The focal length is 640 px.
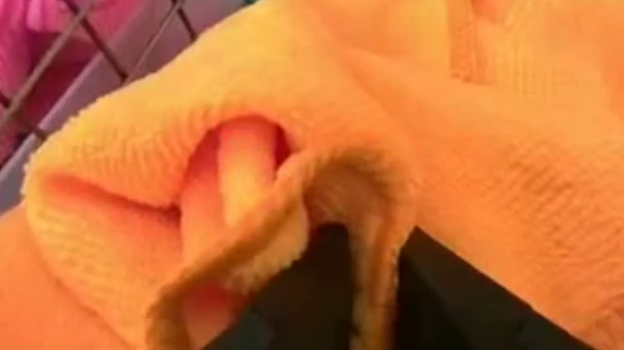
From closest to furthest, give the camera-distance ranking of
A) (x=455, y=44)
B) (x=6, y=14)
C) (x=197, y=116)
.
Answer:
1. (x=197, y=116)
2. (x=455, y=44)
3. (x=6, y=14)

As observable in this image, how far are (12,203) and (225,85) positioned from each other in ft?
0.325

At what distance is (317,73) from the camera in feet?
0.314

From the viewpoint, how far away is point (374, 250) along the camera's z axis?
0.096 m

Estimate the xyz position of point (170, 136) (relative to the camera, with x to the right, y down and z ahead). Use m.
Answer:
(-0.021, -0.006, 0.094)

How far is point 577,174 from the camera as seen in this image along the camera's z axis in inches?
4.12

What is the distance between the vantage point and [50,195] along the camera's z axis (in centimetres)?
10.1

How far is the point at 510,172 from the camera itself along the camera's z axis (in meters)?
0.109

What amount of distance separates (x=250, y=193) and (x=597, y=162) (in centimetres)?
5.7

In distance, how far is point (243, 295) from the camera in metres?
0.095

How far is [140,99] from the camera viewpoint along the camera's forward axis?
3.87 inches

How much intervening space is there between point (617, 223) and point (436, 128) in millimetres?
33

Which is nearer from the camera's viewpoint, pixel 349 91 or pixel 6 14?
pixel 349 91

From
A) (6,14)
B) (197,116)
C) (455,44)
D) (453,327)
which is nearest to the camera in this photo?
(453,327)

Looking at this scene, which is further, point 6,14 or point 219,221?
point 6,14

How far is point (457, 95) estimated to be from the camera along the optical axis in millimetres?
119

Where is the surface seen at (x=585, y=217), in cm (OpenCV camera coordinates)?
(4.3, 0.7, 10.2)

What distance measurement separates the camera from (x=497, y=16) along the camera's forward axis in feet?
0.505

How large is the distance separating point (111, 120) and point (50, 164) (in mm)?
13

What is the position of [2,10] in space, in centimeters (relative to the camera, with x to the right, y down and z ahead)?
(-9.3, -4.9, 18.5)

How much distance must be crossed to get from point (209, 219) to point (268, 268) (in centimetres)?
1.3

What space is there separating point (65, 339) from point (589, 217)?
0.280 ft

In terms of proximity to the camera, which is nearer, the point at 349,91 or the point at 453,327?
the point at 453,327
